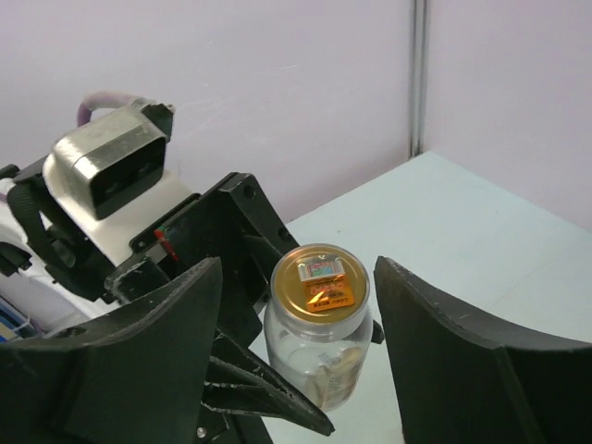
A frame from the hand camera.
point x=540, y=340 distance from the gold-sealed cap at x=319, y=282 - 8.9 centimetres.
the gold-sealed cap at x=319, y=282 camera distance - 14.8 centimetres.
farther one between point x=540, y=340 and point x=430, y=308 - Point x=430, y=308.
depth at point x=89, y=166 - 15.0 centimetres.
